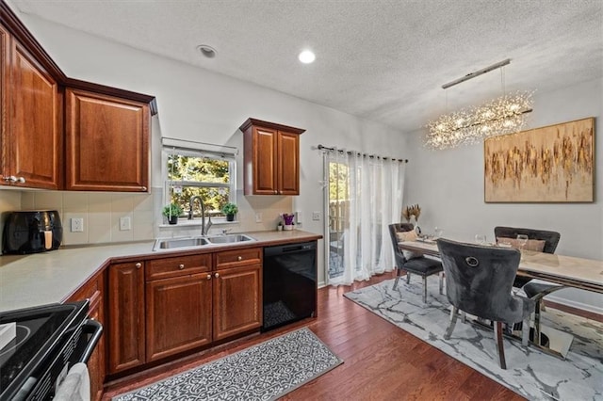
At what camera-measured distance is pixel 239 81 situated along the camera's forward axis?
9.20 ft

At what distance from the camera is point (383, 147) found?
4352mm

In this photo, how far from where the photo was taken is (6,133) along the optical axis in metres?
1.21

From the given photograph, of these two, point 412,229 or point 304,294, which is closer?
point 304,294

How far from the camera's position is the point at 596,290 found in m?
1.59

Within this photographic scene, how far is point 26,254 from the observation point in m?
1.63

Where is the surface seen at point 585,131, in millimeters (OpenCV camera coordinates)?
(3408, -831, 2754)

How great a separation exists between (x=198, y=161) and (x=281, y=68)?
4.59 ft

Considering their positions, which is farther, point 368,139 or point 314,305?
point 368,139

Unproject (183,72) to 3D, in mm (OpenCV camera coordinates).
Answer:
(-1278, -1379, 2480)

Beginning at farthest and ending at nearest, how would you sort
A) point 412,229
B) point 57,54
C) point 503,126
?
1. point 412,229
2. point 503,126
3. point 57,54

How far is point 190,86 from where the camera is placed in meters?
2.52

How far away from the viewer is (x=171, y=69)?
2.43 m

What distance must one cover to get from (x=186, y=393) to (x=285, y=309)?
101cm

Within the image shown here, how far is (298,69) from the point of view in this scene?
2566mm

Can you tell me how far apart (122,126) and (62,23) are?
1050 mm

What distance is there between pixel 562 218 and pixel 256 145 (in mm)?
3945

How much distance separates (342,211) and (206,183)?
2.06 metres

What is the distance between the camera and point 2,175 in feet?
3.84

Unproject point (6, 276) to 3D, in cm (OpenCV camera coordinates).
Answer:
(-159, 41, 123)

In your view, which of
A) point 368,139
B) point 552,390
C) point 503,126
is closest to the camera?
point 552,390

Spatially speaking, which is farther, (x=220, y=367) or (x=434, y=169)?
(x=434, y=169)

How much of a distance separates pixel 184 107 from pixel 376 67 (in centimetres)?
214
